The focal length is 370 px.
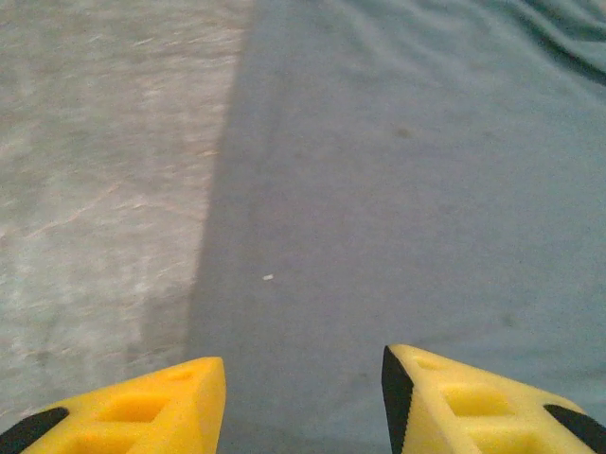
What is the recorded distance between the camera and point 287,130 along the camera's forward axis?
0.232 meters

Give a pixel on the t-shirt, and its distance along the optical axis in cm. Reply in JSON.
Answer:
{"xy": [407, 189], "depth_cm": 25.0}

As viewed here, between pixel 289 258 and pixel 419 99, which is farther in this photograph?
pixel 419 99

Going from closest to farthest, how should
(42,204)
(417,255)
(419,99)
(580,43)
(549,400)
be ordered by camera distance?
(549,400), (42,204), (417,255), (419,99), (580,43)

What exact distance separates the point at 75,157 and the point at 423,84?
9.19 inches

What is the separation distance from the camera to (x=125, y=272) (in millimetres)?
190

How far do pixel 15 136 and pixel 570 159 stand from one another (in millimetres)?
386

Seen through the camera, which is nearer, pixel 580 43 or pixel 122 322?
pixel 122 322

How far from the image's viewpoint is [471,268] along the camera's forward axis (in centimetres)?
25.4

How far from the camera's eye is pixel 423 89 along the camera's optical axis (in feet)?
0.889

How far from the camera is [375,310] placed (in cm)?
22.7

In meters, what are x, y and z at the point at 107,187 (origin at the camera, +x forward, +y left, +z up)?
(0.195, 0.101, 0.021)

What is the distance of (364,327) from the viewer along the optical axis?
8.76 inches

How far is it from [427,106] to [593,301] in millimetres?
195

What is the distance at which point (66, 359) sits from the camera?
0.576 feet

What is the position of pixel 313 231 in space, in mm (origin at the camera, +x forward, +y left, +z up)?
(225, -9, -2)

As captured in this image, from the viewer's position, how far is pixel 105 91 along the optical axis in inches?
8.03

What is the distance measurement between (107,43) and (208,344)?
0.178 metres
